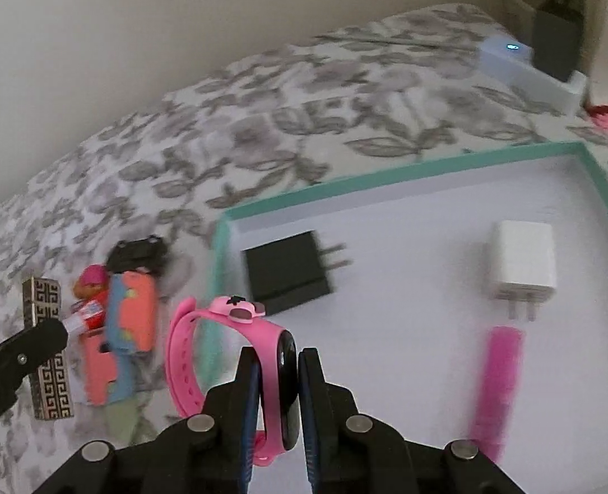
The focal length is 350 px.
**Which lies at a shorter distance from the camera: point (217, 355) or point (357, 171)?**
Point (217, 355).

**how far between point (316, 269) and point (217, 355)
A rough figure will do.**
9 cm.

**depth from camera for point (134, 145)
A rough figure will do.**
44 cm.

